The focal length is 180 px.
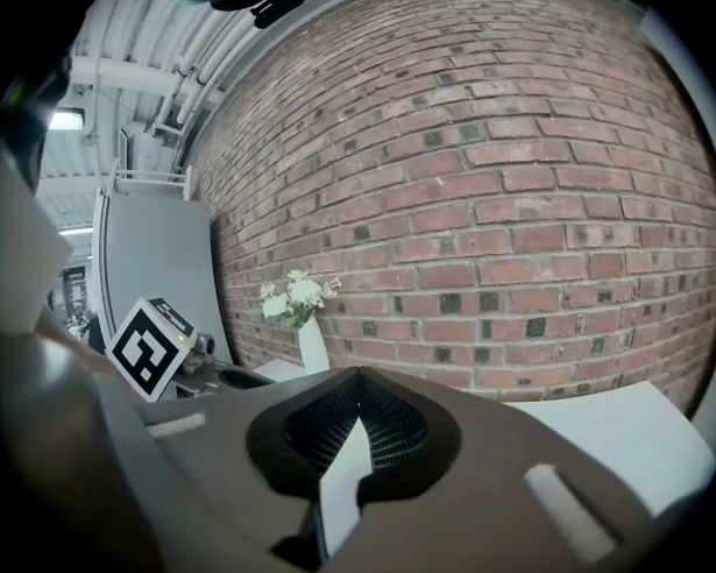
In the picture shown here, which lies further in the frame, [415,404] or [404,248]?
[404,248]

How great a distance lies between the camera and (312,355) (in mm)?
471

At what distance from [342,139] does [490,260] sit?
46.1 cm

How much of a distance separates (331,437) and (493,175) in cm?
43.7

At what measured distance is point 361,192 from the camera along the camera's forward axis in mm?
387

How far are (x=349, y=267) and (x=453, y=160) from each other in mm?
331

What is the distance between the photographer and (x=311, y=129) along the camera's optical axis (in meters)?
0.425

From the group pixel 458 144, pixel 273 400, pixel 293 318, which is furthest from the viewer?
pixel 293 318

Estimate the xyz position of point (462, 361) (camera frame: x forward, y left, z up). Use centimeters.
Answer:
(33.5, -22.9, -16.6)

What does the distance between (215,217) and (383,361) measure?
42.99 inches

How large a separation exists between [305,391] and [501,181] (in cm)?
42.4

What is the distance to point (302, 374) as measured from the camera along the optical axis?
1.781 feet

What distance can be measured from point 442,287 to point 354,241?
0.226 metres

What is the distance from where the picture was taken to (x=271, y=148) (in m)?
0.516

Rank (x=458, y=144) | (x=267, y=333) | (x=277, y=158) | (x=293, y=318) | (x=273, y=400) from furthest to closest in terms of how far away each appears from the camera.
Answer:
(x=267, y=333) → (x=277, y=158) → (x=293, y=318) → (x=458, y=144) → (x=273, y=400)

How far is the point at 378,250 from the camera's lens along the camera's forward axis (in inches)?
15.35

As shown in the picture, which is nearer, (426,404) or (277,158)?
(426,404)

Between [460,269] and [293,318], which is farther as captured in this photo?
[293,318]

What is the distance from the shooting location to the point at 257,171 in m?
0.566

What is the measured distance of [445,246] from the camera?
0.322 meters

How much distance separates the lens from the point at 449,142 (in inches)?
10.86

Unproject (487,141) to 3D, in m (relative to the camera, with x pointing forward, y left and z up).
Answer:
(0.240, -0.255, 0.290)

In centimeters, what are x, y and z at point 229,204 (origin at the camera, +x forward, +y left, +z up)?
(69.6, 61.6, 39.2)
